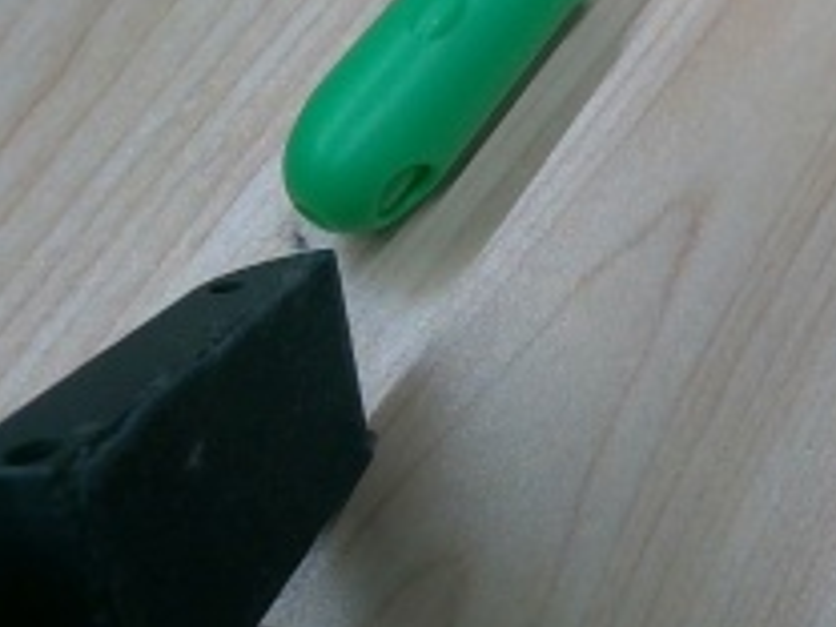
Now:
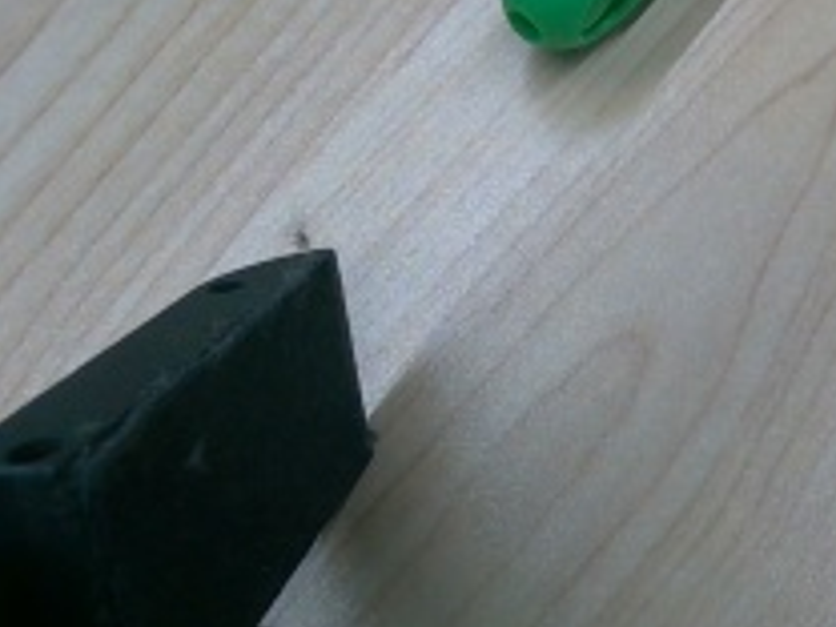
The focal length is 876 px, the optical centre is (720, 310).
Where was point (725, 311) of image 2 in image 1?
[550, 522]
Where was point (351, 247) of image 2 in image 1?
hidden
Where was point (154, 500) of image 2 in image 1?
on the gripper
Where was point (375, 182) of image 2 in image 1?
hidden
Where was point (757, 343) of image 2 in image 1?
[585, 558]
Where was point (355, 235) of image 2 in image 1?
hidden
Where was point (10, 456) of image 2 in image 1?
on the gripper
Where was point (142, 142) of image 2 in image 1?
out of view
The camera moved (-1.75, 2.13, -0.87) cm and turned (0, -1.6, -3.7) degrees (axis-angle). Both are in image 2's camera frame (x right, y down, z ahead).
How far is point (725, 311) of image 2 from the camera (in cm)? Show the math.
In image 1: (550, 522)
Lens distortion: small
With the camera's turn undone = (550, 522) rotated by (0, 1.6, 3.7) degrees = (562, 510)
Shift in y = 510 - 311 = 199 px
Pixels from centre = 510 - 310 = 200 px
Depth = (focal length * move down - pixels from centre * move ahead) / shift = (876 * 2.13 - 200 * (-0.87)) / 199 = (1865.88 - (-174)) / 199 = 2039.88 / 199 = 10.3 cm
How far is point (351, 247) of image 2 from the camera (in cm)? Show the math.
In image 1: hidden, so can't triangulate
Depth ≈ 10.4 cm
